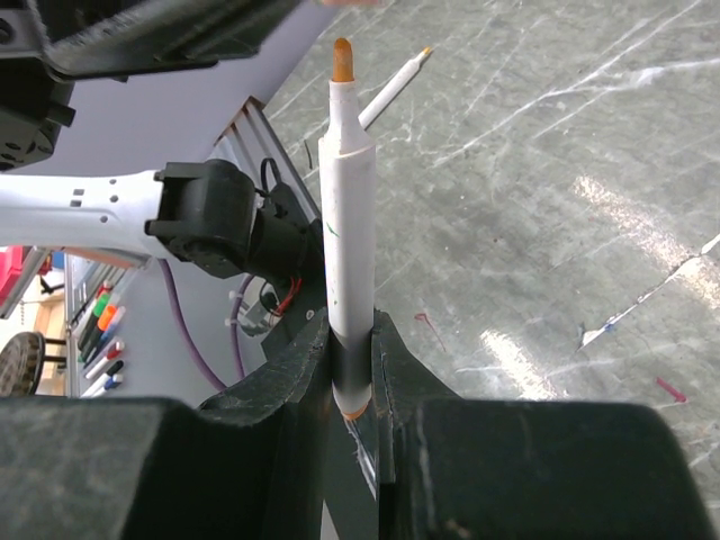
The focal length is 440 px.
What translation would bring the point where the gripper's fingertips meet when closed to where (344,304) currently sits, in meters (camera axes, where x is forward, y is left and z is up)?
(-0.031, 0.001, 0.009)

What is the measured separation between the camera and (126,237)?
354 millimetres

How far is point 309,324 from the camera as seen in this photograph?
132 mm

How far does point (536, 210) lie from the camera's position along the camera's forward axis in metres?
0.320

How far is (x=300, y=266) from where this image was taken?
0.441m

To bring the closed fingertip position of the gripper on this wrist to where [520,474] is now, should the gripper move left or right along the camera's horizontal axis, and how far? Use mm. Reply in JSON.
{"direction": "right", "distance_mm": 16}

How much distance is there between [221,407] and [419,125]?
387mm

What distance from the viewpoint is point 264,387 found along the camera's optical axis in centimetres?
8.4

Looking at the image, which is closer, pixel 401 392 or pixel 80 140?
pixel 401 392

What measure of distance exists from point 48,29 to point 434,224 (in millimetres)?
303

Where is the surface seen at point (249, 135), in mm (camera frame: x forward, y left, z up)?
(612, 165, 183)

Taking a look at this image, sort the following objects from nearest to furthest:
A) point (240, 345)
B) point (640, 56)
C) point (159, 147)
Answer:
point (640, 56), point (240, 345), point (159, 147)

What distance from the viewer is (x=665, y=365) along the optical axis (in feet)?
0.807

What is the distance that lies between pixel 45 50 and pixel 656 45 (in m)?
0.351

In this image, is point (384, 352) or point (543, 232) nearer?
point (384, 352)

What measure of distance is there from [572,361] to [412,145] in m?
0.238

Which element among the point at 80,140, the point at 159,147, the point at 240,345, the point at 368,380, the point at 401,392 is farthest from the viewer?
the point at 159,147

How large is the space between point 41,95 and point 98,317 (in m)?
0.623

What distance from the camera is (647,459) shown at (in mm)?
32

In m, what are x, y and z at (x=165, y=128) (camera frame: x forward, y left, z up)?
(0.617, 0.284, 0.195)

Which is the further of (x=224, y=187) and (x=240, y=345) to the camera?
(x=240, y=345)

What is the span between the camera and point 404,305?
370mm

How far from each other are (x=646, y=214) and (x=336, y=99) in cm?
25.8

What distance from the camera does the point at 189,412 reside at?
0.126ft

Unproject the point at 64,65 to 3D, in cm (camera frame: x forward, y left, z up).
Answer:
(10.5, 7.3, 4.8)

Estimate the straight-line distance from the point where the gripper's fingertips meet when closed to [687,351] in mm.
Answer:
206

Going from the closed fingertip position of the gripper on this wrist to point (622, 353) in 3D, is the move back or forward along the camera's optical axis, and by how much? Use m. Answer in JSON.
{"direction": "forward", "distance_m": 0.111}
